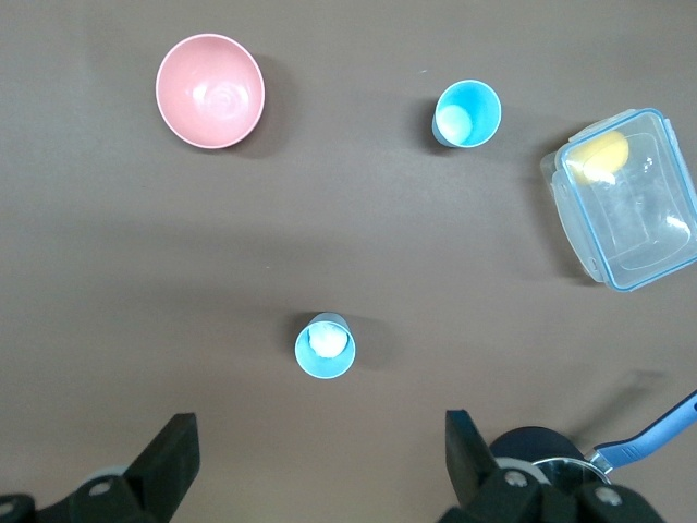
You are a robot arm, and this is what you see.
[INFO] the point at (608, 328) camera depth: 23.7 inches
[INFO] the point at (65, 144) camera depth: 22.5 inches
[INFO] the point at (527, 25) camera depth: 21.2 inches
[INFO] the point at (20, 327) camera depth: 24.2 inches
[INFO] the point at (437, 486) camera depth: 25.5 inches
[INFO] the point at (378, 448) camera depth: 25.1 inches
